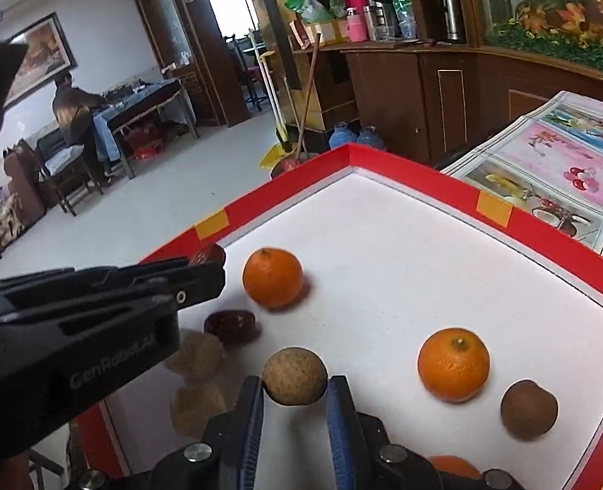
The additional distance from the camera to the point at column 453, row 75, beyond the round tan longan near column 295, row 383, is 1103 mm.
A straight line from the brown longan near column 528, row 410 to the round tan longan near column 295, row 383 would be 94 mm long.
The camera depth at the brown longan near column 528, row 410 is 105 mm.
